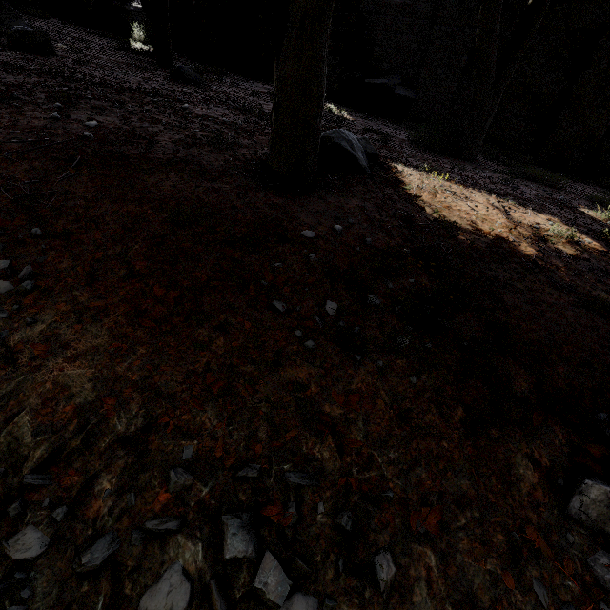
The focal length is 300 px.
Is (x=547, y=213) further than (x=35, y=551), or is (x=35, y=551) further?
(x=547, y=213)

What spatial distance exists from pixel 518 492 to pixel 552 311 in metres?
1.71

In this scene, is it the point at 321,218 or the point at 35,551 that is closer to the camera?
the point at 35,551

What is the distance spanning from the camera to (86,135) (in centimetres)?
333

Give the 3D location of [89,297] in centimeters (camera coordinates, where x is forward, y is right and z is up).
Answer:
(199, -141, 5)

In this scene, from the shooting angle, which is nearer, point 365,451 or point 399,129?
point 365,451

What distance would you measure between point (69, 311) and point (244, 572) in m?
1.75

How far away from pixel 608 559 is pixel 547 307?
5.96 feet

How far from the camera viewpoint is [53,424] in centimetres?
153

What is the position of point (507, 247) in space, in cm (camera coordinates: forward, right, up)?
(349, 232, 66)

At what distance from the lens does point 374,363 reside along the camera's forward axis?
6.45 ft

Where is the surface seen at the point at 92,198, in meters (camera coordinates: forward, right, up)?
(2.59, -1.80, 0.90)

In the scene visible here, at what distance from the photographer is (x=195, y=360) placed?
1828 millimetres

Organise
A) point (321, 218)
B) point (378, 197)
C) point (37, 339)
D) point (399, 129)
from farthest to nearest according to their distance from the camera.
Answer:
point (399, 129)
point (378, 197)
point (321, 218)
point (37, 339)

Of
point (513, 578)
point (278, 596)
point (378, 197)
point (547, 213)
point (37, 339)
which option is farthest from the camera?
point (547, 213)

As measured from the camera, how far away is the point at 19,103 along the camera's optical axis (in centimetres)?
377

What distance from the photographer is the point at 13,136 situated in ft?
10.1

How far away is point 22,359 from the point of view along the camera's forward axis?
1698mm

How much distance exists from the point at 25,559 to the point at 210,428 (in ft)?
2.69

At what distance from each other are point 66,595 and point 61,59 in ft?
29.8

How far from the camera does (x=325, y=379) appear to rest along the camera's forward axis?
187 centimetres

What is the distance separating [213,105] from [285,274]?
5.55m

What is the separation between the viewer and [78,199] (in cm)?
251
